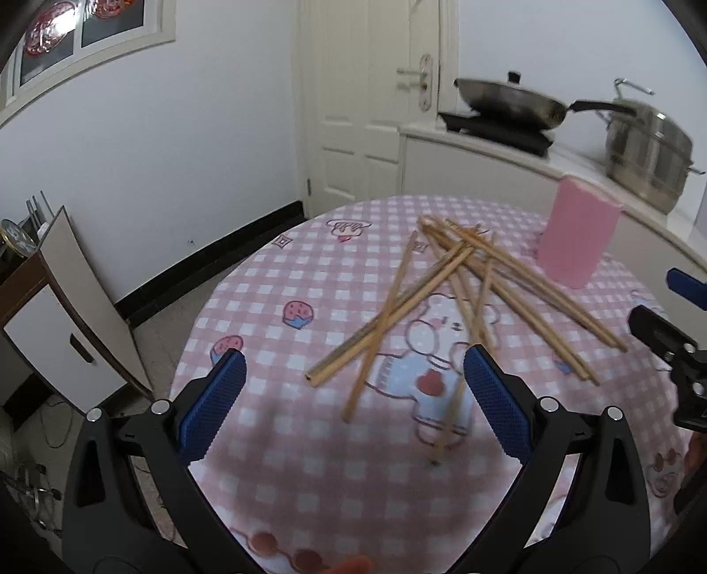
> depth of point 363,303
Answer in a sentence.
It's roughly 231 millimeters from the lens.
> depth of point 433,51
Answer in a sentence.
It's roughly 771 millimeters from the lens.
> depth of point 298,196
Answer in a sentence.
It's roughly 1777 millimeters from the lens.
